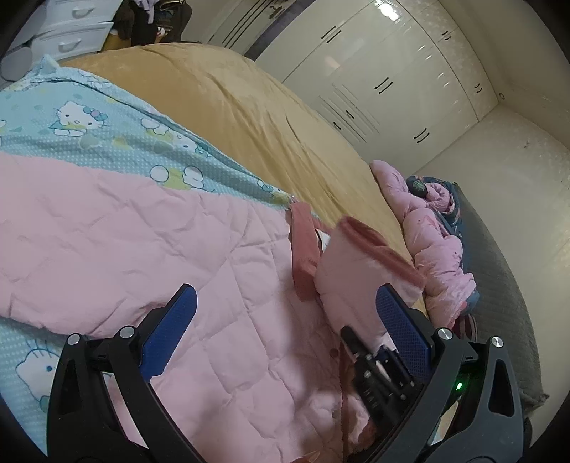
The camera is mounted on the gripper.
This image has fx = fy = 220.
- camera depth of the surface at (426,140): 222.8 cm.
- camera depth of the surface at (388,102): 201.1 cm.
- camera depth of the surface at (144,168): 25.4 cm.
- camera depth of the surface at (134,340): 5.8 cm.
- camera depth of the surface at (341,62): 179.4 cm.
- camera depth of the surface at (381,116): 215.5 cm.
